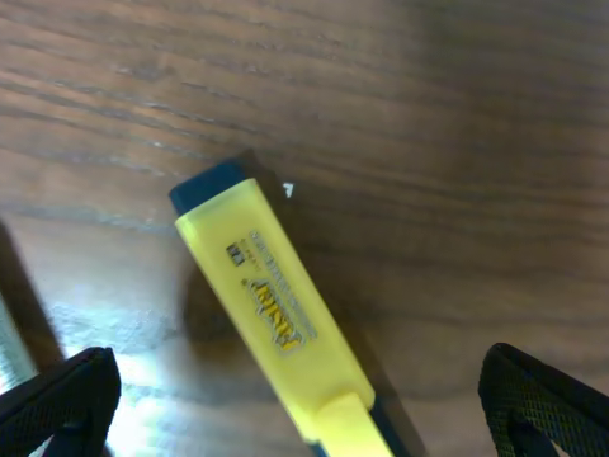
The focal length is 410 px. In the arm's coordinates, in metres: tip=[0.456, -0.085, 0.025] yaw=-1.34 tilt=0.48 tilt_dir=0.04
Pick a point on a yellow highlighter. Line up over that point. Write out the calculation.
Yellow highlighter: at (260, 292)
Spot straight below the gripper: (286, 353)
Offset right in the picture: about -0.008 m
Offset up in the picture: about 0.017 m
Picture right, in the arm's axes = (cos(yaw), sin(yaw)) = (cos(-1.34), sin(-1.34)) = (0.229, -0.973)
Picture up, in the arm's axes = (-sin(yaw), cos(yaw)) = (0.973, 0.229)
Move = offset right * picture right + offset up * picture up = -0.008 * (0.229, -0.973) + 0.017 * (0.973, 0.229) = (0.015, 0.012) m
Target = tip + move = (0.456, -0.085) + (0.015, 0.012) = (0.471, -0.073) m
Distance to move = sqrt(0.015^2 + 0.012^2) = 0.019 m
Already lined up (within 0.02 m)? 0.019 < 0.02, so yes
